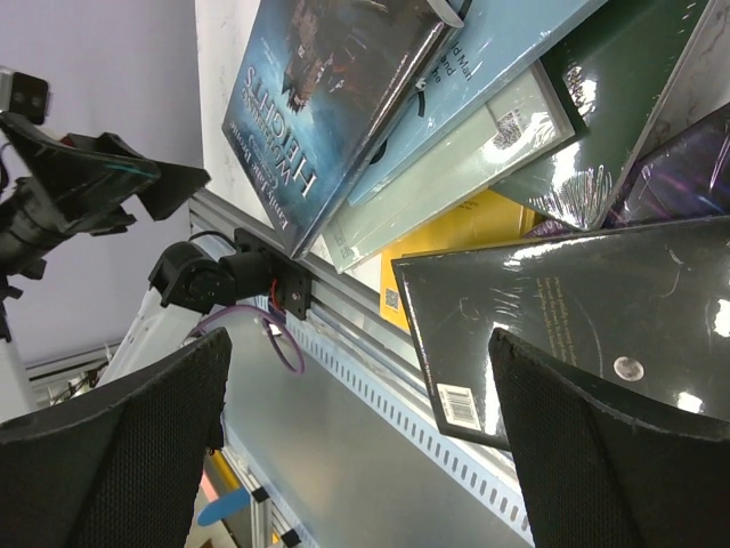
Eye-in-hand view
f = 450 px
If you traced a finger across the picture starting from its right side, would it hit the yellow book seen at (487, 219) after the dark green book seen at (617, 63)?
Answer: yes
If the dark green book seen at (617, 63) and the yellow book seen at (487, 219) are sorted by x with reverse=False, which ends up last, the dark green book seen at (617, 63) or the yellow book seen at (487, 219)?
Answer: the dark green book
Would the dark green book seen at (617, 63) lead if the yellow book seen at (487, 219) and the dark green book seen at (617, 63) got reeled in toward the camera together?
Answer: yes
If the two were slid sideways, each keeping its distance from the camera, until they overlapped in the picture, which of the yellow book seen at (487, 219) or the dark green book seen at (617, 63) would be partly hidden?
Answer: the yellow book
